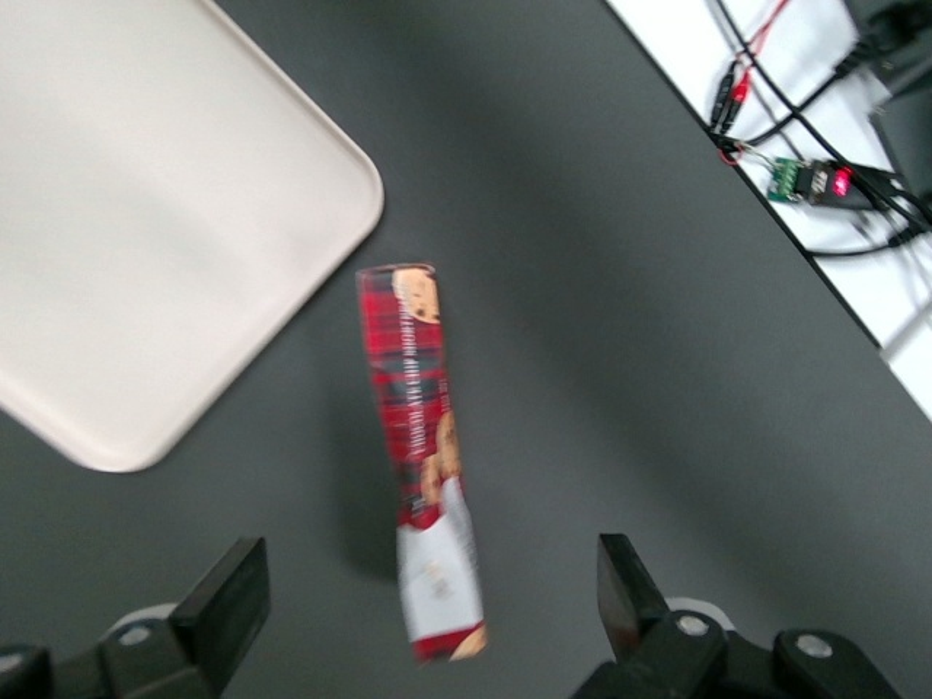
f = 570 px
Q1. If the camera panned left, would the small circuit board near (816, 178)'s distance from the centre of the view grow?
A1. yes

Q2. For a person standing where the camera is and facing the same way, which hand, left or right, is nearer to the small circuit board near (816, 178)?
A2. right

